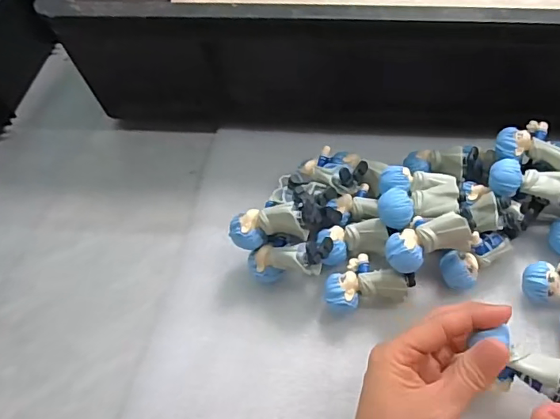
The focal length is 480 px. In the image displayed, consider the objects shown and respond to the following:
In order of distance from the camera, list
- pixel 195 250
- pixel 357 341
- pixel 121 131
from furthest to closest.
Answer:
pixel 121 131 → pixel 195 250 → pixel 357 341

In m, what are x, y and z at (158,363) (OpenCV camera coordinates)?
(-0.073, 0.099, 0.351)

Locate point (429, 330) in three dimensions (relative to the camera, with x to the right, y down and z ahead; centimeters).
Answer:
(8.7, 6.8, 26.5)

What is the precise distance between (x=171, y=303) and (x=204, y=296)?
0.94 inches

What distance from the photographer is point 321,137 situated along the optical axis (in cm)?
48.1

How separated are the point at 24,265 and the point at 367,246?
0.27m

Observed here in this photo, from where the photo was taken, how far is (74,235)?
0.44 metres

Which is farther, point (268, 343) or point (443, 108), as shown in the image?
point (443, 108)

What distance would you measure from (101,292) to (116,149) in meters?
0.15

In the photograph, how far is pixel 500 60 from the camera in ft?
1.30

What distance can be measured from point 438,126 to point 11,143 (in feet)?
1.34

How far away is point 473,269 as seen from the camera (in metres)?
0.32

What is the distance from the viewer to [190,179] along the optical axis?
1.472 feet

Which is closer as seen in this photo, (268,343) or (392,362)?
(392,362)

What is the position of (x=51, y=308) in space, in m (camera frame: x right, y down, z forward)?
(-0.159, 0.071, 0.410)

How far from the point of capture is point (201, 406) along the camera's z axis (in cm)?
32.9

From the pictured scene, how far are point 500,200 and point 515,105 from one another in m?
0.14

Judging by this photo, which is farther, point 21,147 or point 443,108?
point 21,147

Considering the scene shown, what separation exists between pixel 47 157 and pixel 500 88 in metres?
0.43

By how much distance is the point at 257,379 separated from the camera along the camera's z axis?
331 mm

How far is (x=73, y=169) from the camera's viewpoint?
49.2cm

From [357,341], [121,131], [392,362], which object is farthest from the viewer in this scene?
[121,131]

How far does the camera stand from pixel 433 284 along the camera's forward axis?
34.3 cm
